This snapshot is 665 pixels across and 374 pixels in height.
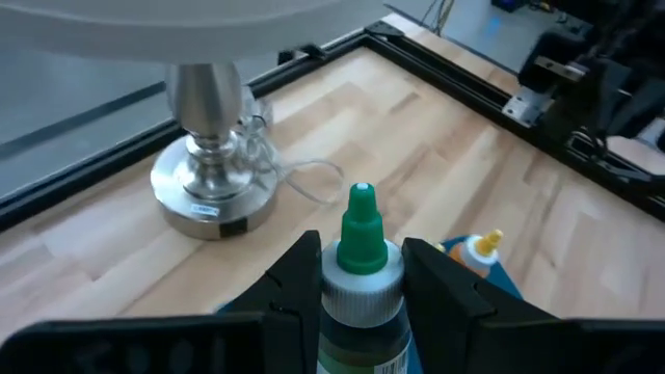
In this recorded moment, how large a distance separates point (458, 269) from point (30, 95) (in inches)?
85.56

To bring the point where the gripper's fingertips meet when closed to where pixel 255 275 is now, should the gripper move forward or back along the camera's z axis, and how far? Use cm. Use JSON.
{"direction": "forward", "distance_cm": 22.2}

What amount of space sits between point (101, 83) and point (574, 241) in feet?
6.912

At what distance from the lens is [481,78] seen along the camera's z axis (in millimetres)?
625

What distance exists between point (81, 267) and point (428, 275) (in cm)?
34.8

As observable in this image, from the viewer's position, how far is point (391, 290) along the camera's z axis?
97 millimetres

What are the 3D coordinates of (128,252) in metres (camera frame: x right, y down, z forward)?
(-0.201, 0.061, 0.323)

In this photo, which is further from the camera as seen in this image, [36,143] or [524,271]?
[36,143]

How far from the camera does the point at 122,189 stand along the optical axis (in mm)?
361

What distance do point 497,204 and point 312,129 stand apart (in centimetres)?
27.1

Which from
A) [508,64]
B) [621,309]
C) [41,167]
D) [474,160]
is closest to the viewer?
[621,309]

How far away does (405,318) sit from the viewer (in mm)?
106

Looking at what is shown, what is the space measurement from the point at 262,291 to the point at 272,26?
14.0cm

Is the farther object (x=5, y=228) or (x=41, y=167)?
(x=41, y=167)

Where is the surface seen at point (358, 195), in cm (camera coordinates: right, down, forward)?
(0.7, 0.2, 9.4)

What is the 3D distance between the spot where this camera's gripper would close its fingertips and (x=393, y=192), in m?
0.324

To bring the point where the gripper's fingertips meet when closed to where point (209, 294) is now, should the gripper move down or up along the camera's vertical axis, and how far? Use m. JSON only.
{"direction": "down", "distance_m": 0.079}

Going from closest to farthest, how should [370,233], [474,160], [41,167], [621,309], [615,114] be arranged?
[370,233] → [615,114] → [621,309] → [474,160] → [41,167]

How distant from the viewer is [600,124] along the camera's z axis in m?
0.294

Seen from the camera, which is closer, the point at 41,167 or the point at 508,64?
the point at 41,167

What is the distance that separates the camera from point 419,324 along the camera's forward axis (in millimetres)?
84

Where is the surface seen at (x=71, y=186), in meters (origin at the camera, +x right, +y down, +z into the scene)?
(-0.268, -0.004, 0.338)

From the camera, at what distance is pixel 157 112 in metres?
1.695

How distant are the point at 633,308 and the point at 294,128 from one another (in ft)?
1.527

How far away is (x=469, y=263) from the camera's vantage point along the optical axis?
0.280 m

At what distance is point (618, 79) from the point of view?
30.9 centimetres

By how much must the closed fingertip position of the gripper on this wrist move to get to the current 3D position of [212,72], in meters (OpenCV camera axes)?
(-0.101, -0.106, 0.138)
